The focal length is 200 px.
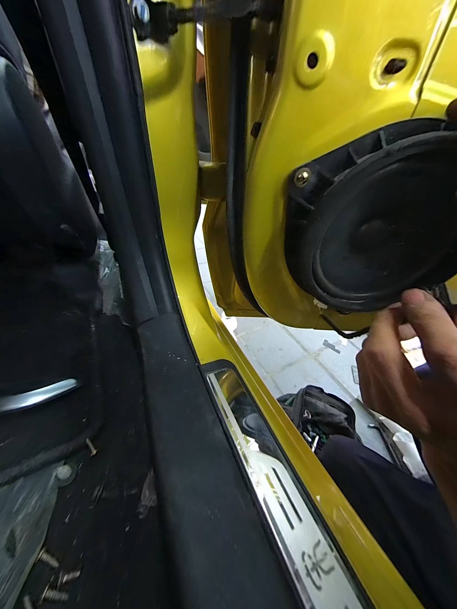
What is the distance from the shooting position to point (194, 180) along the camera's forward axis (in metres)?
0.27

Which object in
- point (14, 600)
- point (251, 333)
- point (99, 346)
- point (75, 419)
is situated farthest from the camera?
point (251, 333)

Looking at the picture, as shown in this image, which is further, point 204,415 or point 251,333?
point 251,333

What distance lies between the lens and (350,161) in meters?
0.17

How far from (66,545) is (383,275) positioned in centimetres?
38.7

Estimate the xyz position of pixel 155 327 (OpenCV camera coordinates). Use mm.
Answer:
(-100, 31, 269)

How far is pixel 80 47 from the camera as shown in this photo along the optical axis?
0.498ft

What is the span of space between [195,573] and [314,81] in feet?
1.13

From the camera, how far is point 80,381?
0.830 ft

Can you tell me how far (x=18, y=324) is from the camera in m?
0.29

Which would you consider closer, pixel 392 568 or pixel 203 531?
pixel 203 531

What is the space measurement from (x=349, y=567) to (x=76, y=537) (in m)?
0.22

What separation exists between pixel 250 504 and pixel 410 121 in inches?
12.89

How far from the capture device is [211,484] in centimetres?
16.4

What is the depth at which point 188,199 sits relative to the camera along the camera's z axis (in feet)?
0.92

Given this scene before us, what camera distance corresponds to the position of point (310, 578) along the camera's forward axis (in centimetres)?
14.7

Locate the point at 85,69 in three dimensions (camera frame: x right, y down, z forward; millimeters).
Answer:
(-115, -189, 159)

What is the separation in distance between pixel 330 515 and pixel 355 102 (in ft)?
1.17

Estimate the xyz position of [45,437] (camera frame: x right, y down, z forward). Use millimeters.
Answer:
(-191, 139, 207)

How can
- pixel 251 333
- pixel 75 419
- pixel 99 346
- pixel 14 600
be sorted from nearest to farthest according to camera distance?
pixel 14 600
pixel 75 419
pixel 99 346
pixel 251 333

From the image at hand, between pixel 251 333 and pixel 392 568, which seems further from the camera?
pixel 251 333

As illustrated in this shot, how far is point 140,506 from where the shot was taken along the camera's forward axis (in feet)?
0.56

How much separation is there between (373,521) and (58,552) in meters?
0.40
